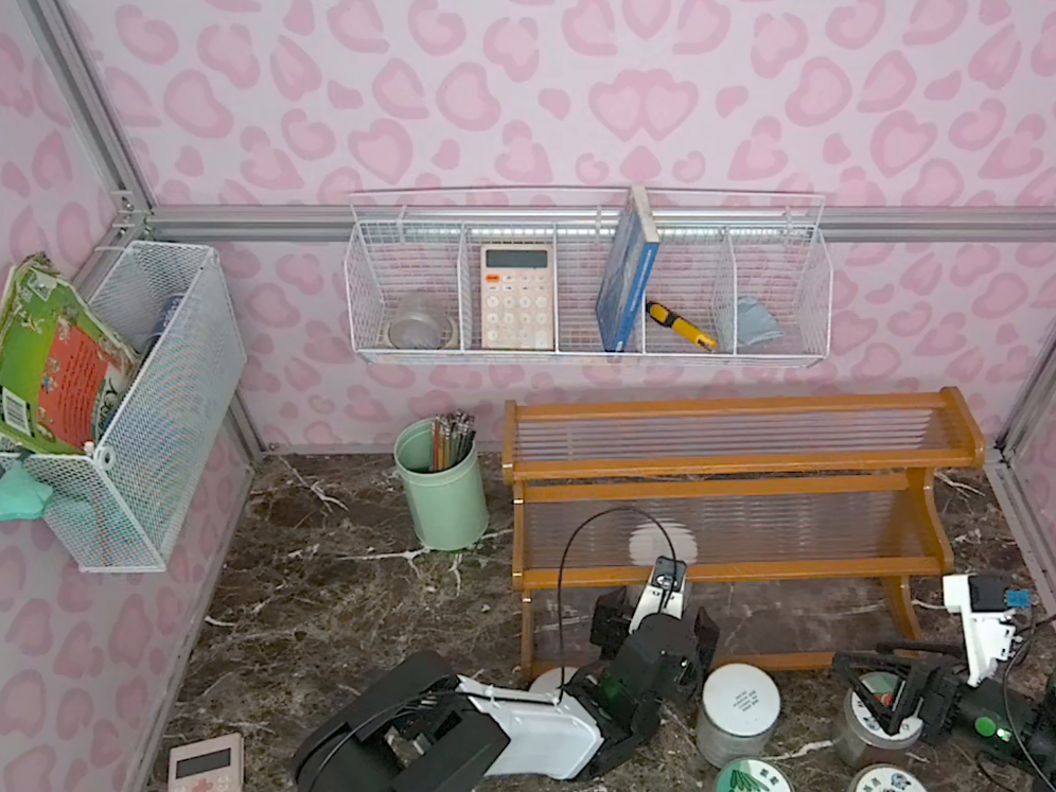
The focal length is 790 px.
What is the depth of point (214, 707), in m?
0.963
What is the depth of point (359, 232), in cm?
94.1
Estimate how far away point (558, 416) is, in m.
0.873
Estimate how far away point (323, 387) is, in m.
1.185
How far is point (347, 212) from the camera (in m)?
0.924
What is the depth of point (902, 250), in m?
1.026
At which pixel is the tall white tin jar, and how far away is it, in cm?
(741, 704), 85.0 cm
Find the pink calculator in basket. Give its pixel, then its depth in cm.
(517, 280), 95.6 cm
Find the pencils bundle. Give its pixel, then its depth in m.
(453, 433), 1.012 m
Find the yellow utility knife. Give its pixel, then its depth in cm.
(654, 310), 100.1 cm
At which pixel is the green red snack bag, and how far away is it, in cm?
(54, 359), 74.8 cm
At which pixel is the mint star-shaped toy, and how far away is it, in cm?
(18, 492), 64.1 cm
